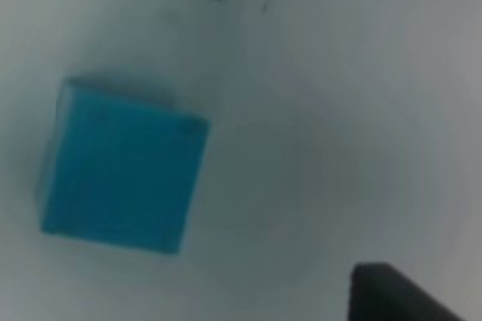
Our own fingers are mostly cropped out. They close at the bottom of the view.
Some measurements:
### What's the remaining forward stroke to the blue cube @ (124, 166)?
0.08 m

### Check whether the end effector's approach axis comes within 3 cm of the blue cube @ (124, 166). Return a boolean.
true

